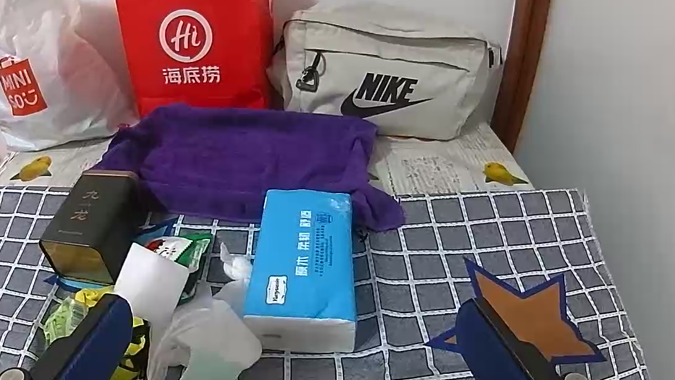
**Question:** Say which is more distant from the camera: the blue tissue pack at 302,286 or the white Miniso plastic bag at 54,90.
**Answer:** The white Miniso plastic bag lies farther out.

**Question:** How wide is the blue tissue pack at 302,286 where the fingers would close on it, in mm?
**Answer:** I'd say 84 mm.

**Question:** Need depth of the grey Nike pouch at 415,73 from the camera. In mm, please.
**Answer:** The depth is 547 mm.

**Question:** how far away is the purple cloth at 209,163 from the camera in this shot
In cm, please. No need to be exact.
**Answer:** Approximately 53 cm.

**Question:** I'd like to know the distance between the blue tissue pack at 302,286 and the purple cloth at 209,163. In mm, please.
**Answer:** Best guess: 287 mm.

